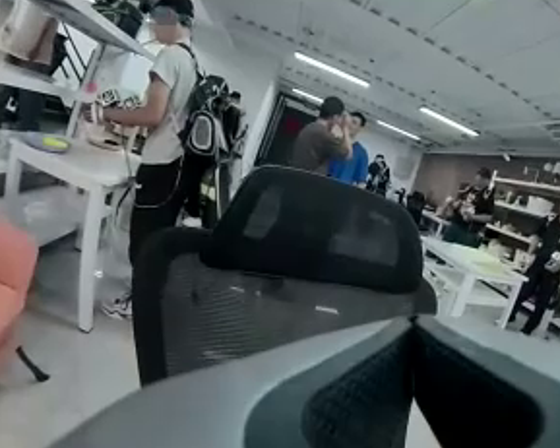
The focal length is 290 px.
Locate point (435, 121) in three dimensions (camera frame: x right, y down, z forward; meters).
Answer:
(2.323, -1.593, 3.899)

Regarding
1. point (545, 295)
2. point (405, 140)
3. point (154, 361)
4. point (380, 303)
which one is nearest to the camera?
point (154, 361)

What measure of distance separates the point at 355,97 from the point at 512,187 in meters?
2.955

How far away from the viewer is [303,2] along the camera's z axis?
3021mm

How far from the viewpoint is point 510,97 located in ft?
9.138

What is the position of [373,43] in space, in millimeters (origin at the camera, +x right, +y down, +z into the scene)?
(1076, -2388, 3298)

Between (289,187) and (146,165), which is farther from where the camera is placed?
(146,165)

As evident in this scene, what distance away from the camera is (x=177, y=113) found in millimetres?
1327

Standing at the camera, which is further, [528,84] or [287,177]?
[528,84]

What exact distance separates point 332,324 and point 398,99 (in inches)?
176.33

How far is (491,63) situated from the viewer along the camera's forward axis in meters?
2.374

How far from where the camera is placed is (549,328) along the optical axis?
2.412m

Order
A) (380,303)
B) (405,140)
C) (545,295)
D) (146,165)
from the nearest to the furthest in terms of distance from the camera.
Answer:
1. (380,303)
2. (146,165)
3. (545,295)
4. (405,140)

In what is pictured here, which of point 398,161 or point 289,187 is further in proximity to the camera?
point 398,161

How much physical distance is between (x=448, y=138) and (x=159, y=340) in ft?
15.416

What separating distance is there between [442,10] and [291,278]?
114.86 inches

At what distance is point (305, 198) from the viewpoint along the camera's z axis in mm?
464

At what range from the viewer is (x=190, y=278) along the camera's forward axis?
0.449 meters

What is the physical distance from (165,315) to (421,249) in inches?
15.88

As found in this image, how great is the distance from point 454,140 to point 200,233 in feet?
15.202

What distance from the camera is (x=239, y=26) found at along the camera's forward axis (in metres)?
4.311

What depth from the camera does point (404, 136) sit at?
4.238 metres

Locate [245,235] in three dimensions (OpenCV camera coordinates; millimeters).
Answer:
(-49, 16, 435)
